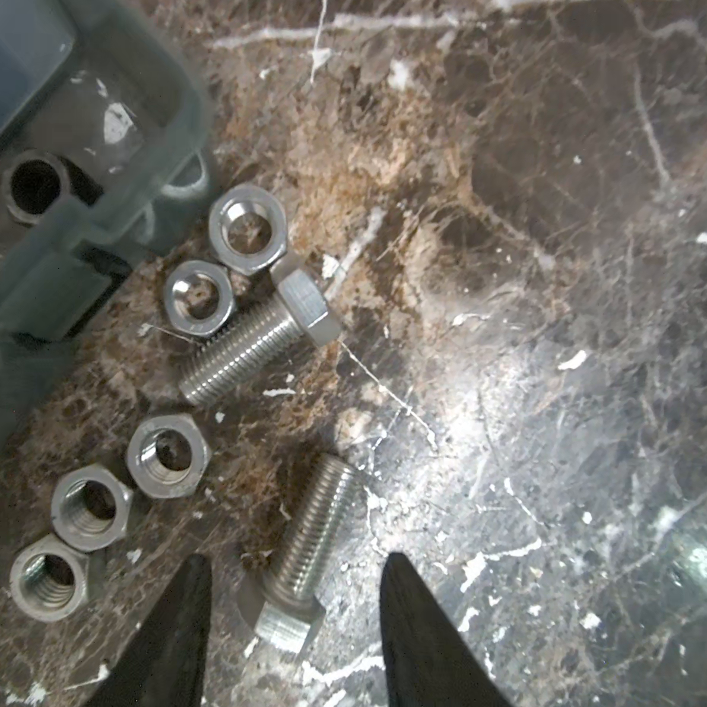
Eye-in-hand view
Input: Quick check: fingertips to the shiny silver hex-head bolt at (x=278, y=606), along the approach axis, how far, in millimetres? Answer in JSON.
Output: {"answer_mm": 8}
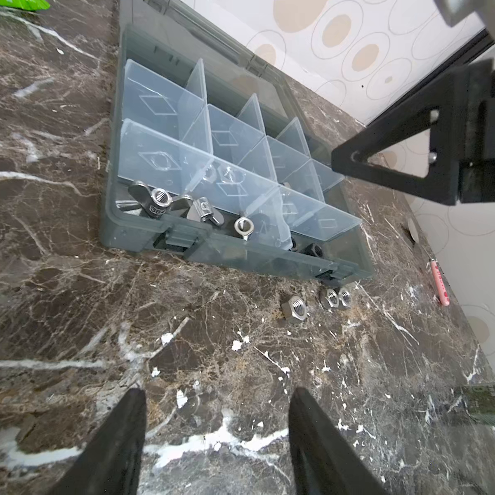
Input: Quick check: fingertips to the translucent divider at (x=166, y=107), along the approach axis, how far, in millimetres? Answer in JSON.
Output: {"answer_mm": 221}
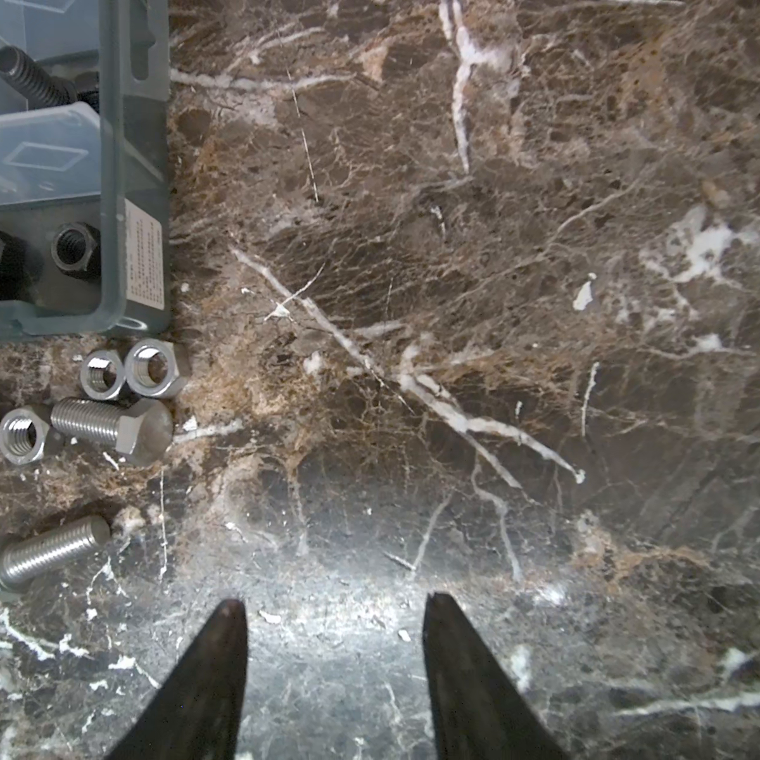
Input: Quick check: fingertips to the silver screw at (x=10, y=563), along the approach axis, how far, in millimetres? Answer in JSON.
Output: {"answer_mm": 69}
